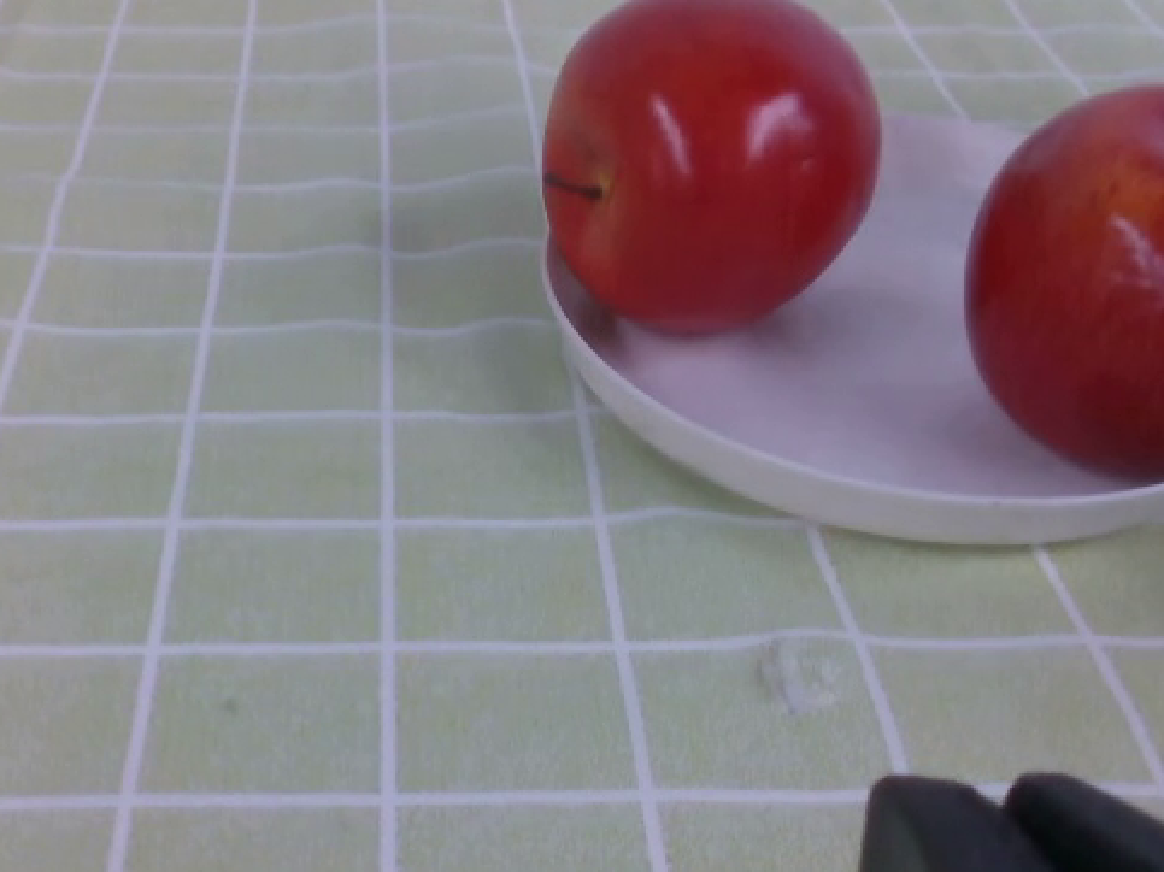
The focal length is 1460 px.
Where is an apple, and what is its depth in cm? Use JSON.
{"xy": [712, 126], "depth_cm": 32.6}
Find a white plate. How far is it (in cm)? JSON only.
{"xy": [847, 413], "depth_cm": 35.5}
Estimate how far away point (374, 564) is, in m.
0.32
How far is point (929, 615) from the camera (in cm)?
30.5
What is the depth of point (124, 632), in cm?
29.9
